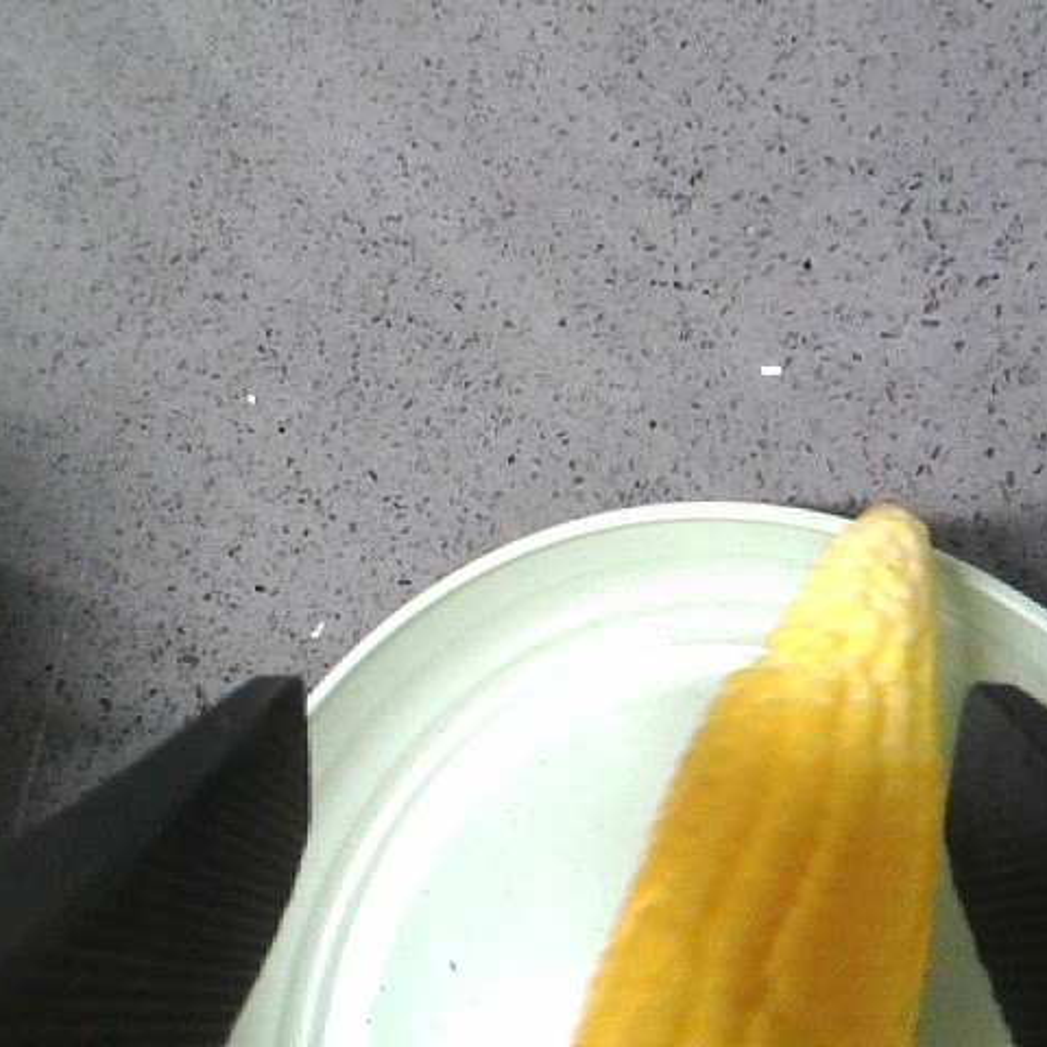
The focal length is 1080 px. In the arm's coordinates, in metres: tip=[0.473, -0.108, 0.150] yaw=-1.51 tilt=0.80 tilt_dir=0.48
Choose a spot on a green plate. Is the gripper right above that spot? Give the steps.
Green plate: at (500, 736)
Going straight down, the gripper lands at: (717, 785)
Error right in the image: about -0.063 m
Error up in the image: about 0.015 m
Image right, in the arm's axes = (cos(yaw), sin(yaw)) = (cos(-1.51), sin(-1.51)) = (0.061, -0.998)
Image up, in the arm's axes = (-sin(yaw), cos(yaw)) = (0.998, 0.061)
Move = error right * image right + error up * image up = -0.063 * (0.061, -0.998) + 0.015 * (0.998, 0.061) = (0.011, 0.064) m
New position = tip + move = (0.473, -0.108) + (0.011, 0.064) = (0.484, -0.044) m
Distance to move = sqrt(0.011^2 + 0.064^2) = 0.065 m
Lined up (within 0.02 m)? 0.065 >= 0.02, so no
